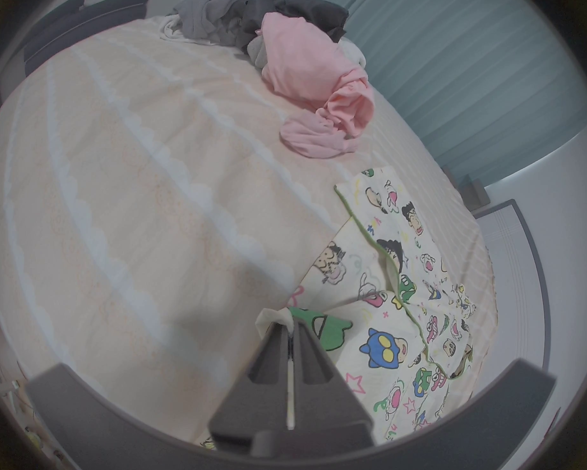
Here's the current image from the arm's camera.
Operator: Judging from the image, how far is the spot at pixel [255, 223] from the spot at pixel [166, 124]? Report lengths in metres. A rough figure will do.
Robot: 0.12 m
Operator: Quick one: depth of the spot at pixel [166, 124]? Report lengths in metres. A rough figure will do.
Robot: 0.11 m
Operator: How far do you reckon the spot at pixel [164, 245] is from the spot at pixel [262, 211]? Report lengths in metres. A rough figure will do.
Robot: 0.07 m
Operator: Compute the depth of the spot at pixel [342, 188] in camera coordinates. Report lengths in metres. A rough figure will do.
Robot: 0.18 m
Operator: In this picture, how far from the camera is the spot at pixel [393, 329]? Report lengths in metres. A rough figure will do.
Robot: 0.15 m
Operator: Next, the distance between the spot at pixel [342, 188] and the spot at pixel [200, 210]. Report lengths in metres. A rough figure will do.
Robot: 0.15 m
